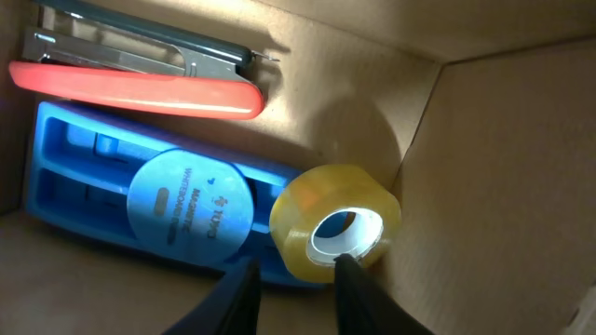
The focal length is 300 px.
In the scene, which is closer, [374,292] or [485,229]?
[374,292]

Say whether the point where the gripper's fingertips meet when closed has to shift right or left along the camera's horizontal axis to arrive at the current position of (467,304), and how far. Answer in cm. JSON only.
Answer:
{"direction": "right", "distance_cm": 5.2}

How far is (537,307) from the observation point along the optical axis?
0.229ft

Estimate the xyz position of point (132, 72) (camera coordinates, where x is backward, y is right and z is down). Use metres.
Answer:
(-0.126, -0.069, -0.040)

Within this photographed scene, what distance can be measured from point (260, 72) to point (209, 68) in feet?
0.085

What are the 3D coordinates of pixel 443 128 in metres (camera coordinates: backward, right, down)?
(-0.131, 0.064, -0.016)

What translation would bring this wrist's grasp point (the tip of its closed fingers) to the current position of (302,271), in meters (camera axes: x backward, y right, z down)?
(-0.035, 0.003, 0.010)

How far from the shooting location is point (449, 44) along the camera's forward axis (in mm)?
118

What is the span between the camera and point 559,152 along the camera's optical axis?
7.5cm

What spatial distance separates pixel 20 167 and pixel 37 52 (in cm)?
5.8

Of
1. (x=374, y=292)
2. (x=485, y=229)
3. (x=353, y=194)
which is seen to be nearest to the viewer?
(x=374, y=292)

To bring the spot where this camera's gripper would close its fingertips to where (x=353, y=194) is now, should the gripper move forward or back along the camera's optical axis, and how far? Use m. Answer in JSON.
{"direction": "forward", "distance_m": 0.027}

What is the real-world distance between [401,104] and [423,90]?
12 mm

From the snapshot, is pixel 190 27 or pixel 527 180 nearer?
pixel 527 180

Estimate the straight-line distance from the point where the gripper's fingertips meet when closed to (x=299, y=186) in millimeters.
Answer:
41

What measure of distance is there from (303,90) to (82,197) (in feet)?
0.373

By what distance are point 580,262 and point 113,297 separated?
5.95 inches

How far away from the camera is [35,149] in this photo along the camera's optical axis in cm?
12.7

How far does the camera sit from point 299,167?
0.156 metres

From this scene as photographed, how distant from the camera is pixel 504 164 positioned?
0.300 ft

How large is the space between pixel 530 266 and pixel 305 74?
0.113 metres

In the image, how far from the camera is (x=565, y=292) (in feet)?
0.213

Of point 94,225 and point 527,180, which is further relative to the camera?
point 94,225

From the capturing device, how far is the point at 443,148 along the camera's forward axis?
12.6 cm

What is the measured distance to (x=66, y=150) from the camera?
0.133 meters

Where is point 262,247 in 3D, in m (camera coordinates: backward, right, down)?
(-0.144, -0.016, 0.039)

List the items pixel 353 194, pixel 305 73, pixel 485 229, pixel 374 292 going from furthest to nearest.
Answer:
pixel 305 73 → pixel 353 194 → pixel 485 229 → pixel 374 292
